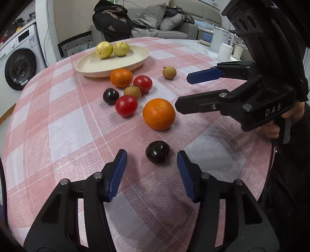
Input: The dark plum near 158,152 or the big orange near 158,114: which one is farther away from the camera?
Output: big orange
Input: Point 86,110 or point 93,163: which one is farther away from the camera?
Output: point 86,110
Input: Point 88,100 or point 86,145: which one is farther away from the camera?
Output: point 88,100
